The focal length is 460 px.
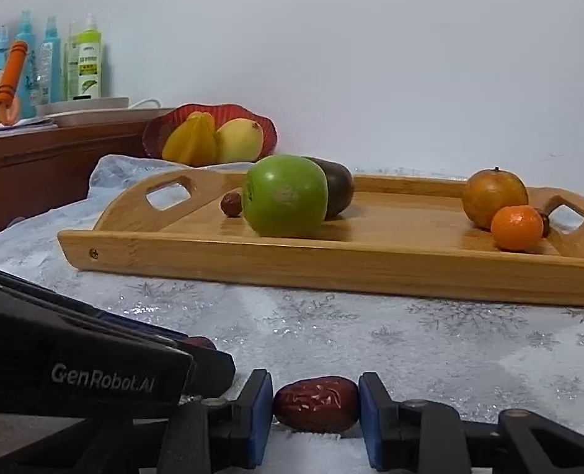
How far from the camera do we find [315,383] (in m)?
0.138

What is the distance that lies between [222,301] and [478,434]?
0.601 feet

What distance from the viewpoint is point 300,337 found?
0.706ft

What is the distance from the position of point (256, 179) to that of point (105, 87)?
814 mm

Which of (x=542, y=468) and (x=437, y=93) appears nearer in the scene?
(x=542, y=468)

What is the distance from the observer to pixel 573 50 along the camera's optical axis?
0.634 metres

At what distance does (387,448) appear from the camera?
0.092 m

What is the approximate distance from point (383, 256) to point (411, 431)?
0.150 m

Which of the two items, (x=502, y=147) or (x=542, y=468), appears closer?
(x=542, y=468)

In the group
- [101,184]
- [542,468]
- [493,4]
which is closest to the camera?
[542,468]

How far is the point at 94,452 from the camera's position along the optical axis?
69 millimetres

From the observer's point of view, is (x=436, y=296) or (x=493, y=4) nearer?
(x=436, y=296)

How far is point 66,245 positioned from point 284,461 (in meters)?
0.227

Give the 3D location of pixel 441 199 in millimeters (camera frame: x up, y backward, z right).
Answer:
(38, -441, 147)

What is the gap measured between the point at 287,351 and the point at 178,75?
804 mm

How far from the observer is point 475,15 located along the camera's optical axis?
67.7 cm

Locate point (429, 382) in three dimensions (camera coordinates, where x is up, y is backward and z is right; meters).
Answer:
(-0.059, -0.176, 0.056)

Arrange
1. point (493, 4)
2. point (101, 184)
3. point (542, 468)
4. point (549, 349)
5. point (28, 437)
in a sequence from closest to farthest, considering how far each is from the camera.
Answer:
point (542, 468) < point (28, 437) < point (549, 349) < point (101, 184) < point (493, 4)

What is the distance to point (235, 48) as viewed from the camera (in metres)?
0.826

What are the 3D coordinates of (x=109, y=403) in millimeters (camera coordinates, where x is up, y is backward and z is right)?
(-37, -96, -43)

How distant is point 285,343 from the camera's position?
0.210 m

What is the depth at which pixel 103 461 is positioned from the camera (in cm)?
6.7

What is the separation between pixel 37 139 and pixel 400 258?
50.6cm
